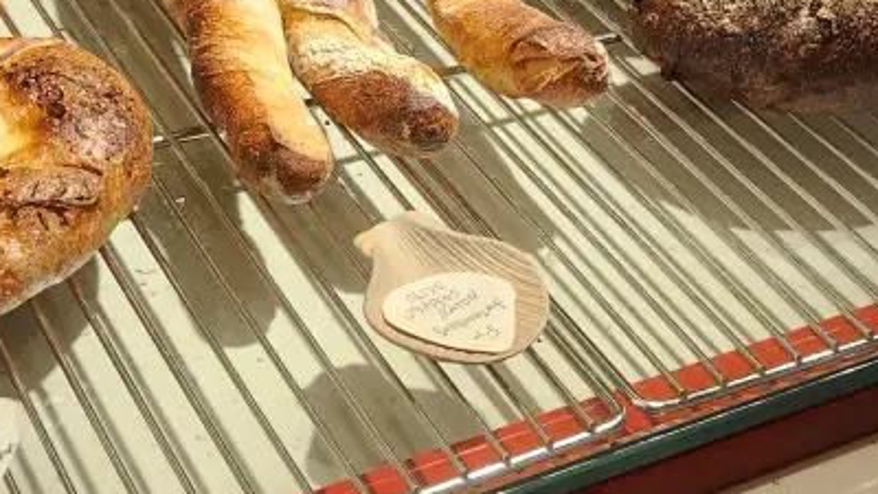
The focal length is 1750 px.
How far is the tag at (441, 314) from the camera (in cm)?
54.7
